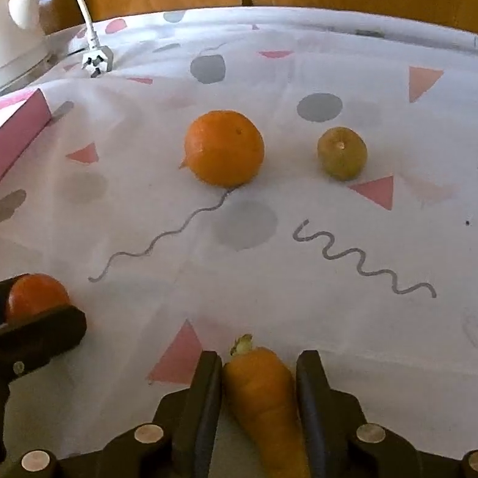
On screen, must the red tomato near [33, 294] move down or up to reach the carrot?
A) down
B) up

A) down

What displacement of the carrot near [261, 399], in camera-frame left/right, up/down and forward/back, would make it coincide with the small brownish fruit near [343, 153]?
A) 4.1 centimetres left, then 9.3 centimetres up, then 7.4 centimetres forward
B) 4.1 centimetres left, then 9.3 centimetres down, then 7.4 centimetres forward
C) 4.1 centimetres right, then 9.3 centimetres up, then 7.4 centimetres forward
D) 4.1 centimetres right, then 9.3 centimetres down, then 7.4 centimetres forward

C) 4.1 centimetres right, then 9.3 centimetres up, then 7.4 centimetres forward

Is the small brownish fruit near [343, 153] narrow enough for the robot's fingers, which open to 3.7 centimetres?
A) Yes
B) No

A) Yes

State which way the red tomato near [33, 294] must move sideways for it to be horizontally centred in the photo.
A) left
B) right

B) right

